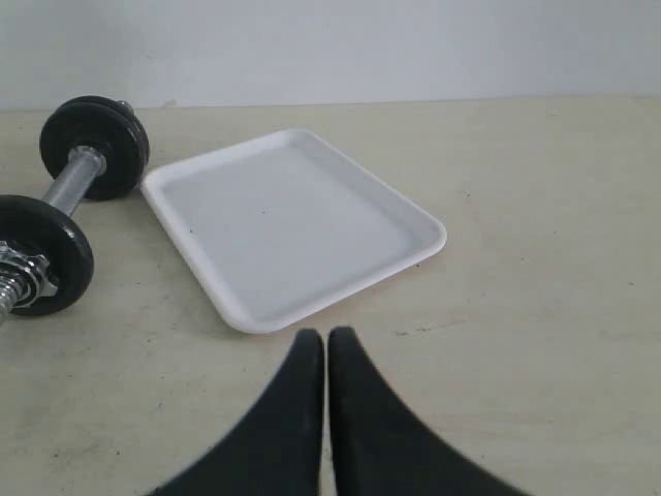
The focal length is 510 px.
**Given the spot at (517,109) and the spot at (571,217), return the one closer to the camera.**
The spot at (571,217)

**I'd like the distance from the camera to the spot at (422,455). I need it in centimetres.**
About 6.8 centimeters

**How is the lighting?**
Soft and even

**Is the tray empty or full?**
Empty

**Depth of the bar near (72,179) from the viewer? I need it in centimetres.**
About 42.6 centimeters

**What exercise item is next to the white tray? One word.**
Dumbbell

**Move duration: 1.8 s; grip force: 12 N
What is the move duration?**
The move duration is 1.8 s.

